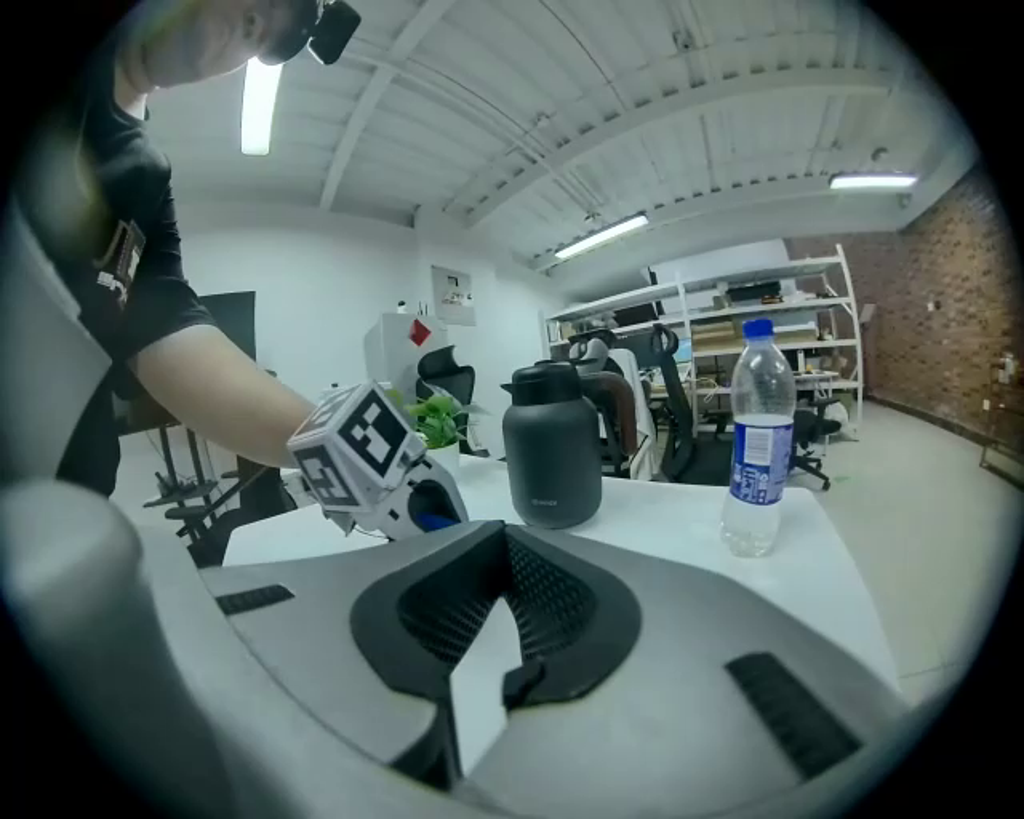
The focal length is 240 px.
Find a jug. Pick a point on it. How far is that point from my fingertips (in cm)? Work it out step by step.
Where the fingertips would meet: at (496, 516), depth ~ 10.7 cm
Jug: at (551, 445), depth ~ 28.0 cm
Ahead = object depth - fingertip depth = 28.0 - 10.7 = 17.3 cm
Right of the fingertips ~ 5.4 cm
Down from the fingertips ~ -0.3 cm
Total distance = sqrt(ahead**2 + right**2 + down**2) = sqrt(17.3**2 + 5.4**2 + (-0.3)**2) = 18.1 cm
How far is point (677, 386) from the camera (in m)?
1.017
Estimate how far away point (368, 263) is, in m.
1.755
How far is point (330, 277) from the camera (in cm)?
154.1
